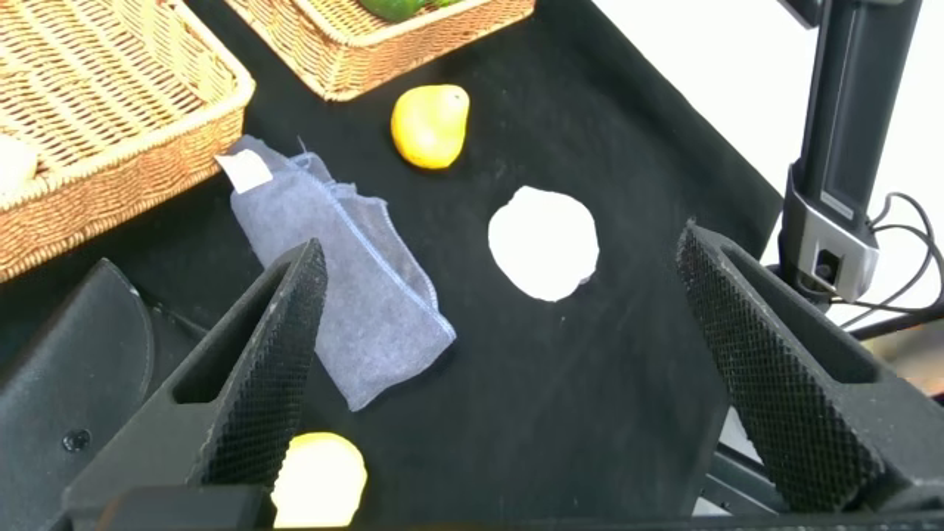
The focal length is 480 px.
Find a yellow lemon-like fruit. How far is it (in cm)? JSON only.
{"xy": [431, 109], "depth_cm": 41.0}
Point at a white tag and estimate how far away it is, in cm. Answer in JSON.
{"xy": [244, 167], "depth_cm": 33.0}
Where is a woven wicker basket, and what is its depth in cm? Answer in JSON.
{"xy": [126, 87], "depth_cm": 34.1}
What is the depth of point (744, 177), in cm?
70.7
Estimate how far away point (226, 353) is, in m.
0.085
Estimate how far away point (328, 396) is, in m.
0.310
